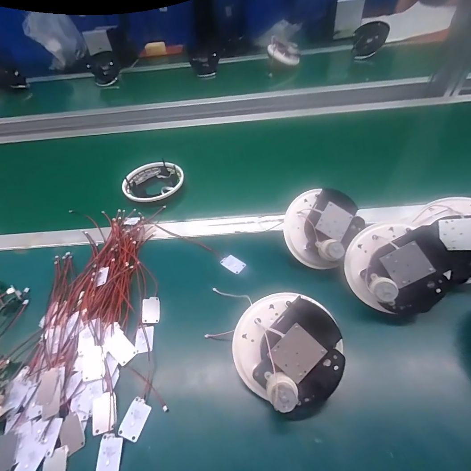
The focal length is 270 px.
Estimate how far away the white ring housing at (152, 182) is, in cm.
60.8
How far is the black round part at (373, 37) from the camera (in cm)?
107.2
